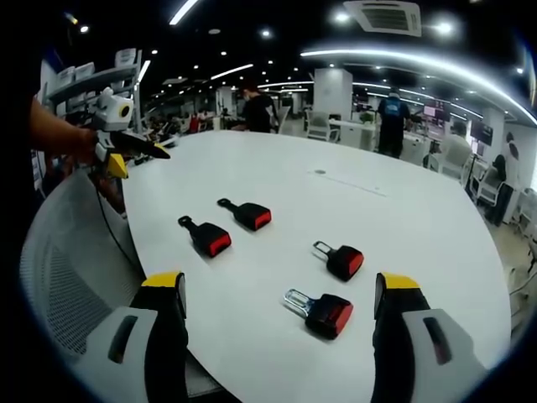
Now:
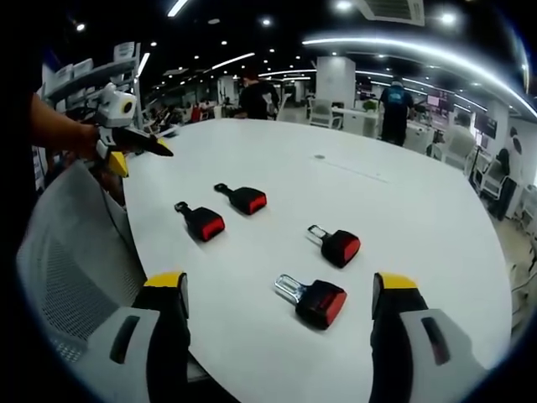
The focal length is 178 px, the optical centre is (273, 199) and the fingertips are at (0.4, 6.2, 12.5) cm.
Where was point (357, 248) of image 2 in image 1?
[361, 262]
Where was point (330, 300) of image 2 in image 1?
[338, 313]
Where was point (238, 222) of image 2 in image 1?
[244, 238]
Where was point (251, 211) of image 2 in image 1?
[256, 227]
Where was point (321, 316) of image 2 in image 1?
[330, 328]
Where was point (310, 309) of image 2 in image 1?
[320, 321]
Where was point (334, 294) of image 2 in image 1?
[341, 306]
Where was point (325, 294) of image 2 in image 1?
[333, 307]
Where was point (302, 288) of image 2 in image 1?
[311, 302]
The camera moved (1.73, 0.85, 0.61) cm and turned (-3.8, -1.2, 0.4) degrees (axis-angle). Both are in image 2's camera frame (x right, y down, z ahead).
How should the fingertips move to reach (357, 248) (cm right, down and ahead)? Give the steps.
Same point in image 1: (361, 262)
Lens distortion: too large to triangulate
Estimated depth ≈ 25.2 cm
Right of the camera ≈ 13.4 cm
Down from the camera ≈ 7.6 cm
Offset = (right, down, depth) − fingertips = (13.4, 7.6, 25.2) − (0.4, 6.2, 12.5) = (13.0, 1.4, 12.7) cm
Is that point where the fingertips would close? no
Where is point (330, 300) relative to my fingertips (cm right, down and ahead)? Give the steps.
Same point in image 1: (338, 313)
Lens distortion: too large to triangulate
Estimated depth ≈ 16.3 cm
Right of the camera ≈ 6.1 cm
Down from the camera ≈ 10.9 cm
Offset = (right, down, depth) − fingertips = (6.1, 10.9, 16.3) − (0.4, 6.2, 12.5) = (5.7, 4.7, 3.8) cm
Is that point where the fingertips would close? no
